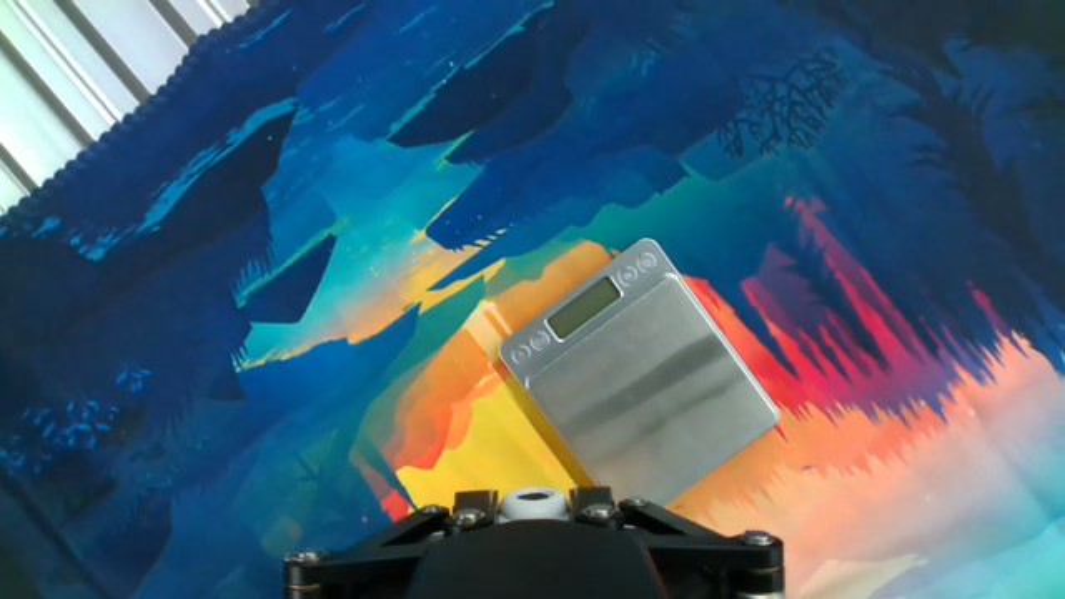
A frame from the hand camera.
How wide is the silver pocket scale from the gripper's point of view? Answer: About 4.2 inches across.
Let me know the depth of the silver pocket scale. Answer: Approximately 16.5 inches.
